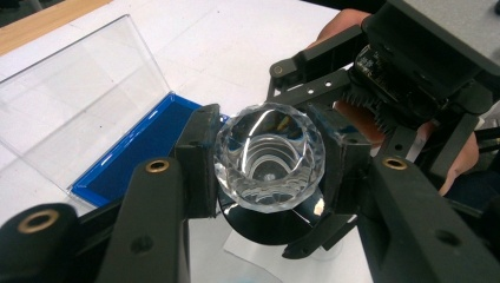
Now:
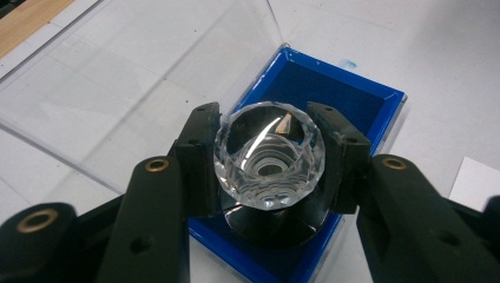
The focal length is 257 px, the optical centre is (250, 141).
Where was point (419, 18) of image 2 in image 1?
[260, 81]
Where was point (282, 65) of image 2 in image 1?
[168, 104]
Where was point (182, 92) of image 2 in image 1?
[97, 120]
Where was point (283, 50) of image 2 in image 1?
[170, 95]
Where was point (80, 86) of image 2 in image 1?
[8, 115]
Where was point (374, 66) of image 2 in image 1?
[230, 107]
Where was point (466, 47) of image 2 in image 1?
hidden
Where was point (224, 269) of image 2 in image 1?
hidden
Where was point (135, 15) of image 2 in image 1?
[63, 67]
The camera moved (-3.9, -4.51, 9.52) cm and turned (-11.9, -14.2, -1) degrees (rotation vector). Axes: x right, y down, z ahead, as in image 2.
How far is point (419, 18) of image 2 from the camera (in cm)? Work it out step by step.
In image 1: (260, 81)
Lens distortion: small
With the camera's turn undone = (260, 81) rotated by (11.9, 14.2, 1) degrees = (331, 17)
Disparity in x = 331 − 419 = -88 px
Pixels from centre = 331 − 250 = 81 px
Depth = (focal length × move right − pixels from centre × move ahead) ÷ disparity = (257 × (-3.9) − 81 × 9.52) ÷ (-88) = (-1002.3 − 771.12) ÷ (-88) = -1773.42 ÷ (-88) = 20.2 cm
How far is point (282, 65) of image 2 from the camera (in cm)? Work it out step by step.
In image 1: (168, 104)
Lens distortion: small
With the camera's turn undone = (168, 104) rotated by (11.9, 14.2, 1) degrees = (233, 49)
Disparity in x = 233 − 282 = -49 px
Pixels from centre = 233 − 250 = -17 px
Depth = (focal length × move right − pixels from centre × move ahead) ÷ disparity = (257 × (-3.9) − (-17) × 9.52) ÷ (-49) = (-1002.3 − (-161.84)) ÷ (-49) = -840.46 ÷ (-49) = 17.2 cm
